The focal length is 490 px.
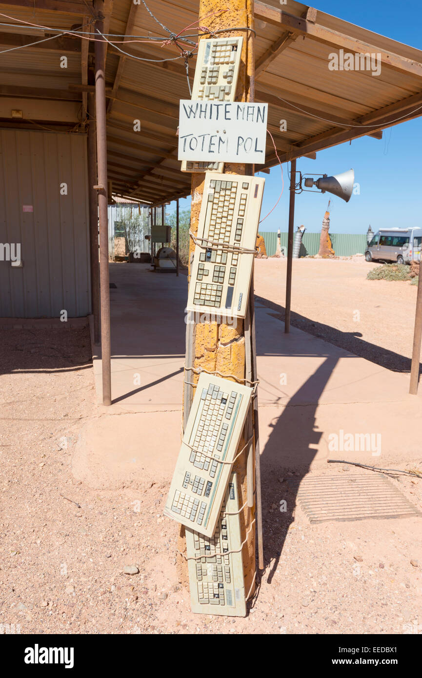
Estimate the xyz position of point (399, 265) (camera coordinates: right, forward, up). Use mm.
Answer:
(7556, 19453, 2938)

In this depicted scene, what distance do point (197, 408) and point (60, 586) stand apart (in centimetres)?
119

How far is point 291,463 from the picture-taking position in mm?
3822

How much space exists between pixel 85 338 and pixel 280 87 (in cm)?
434

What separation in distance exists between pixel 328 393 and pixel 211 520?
9.92ft

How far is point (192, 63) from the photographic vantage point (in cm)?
503

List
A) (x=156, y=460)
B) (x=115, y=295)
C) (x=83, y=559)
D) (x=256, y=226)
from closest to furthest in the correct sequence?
(x=256, y=226), (x=83, y=559), (x=156, y=460), (x=115, y=295)

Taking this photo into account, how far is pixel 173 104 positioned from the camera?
22.5ft

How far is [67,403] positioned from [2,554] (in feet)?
7.29

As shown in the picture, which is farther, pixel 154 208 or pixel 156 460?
pixel 154 208

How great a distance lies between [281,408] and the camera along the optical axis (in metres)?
4.61

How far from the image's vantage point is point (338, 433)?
4227 mm

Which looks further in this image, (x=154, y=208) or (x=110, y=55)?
(x=154, y=208)

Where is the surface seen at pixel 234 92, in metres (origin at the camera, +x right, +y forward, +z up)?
(0.10, 2.14, 1.09)

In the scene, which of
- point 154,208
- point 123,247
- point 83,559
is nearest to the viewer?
point 83,559

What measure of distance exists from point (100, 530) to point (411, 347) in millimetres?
7008

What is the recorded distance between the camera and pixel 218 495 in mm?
2205

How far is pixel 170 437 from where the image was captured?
12.9 ft

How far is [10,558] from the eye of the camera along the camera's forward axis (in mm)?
2668

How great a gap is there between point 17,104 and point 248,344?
6797mm

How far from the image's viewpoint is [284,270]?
73.7 ft

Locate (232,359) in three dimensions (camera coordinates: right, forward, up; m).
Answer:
(0.10, 2.26, -0.10)

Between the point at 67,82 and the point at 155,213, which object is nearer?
the point at 67,82
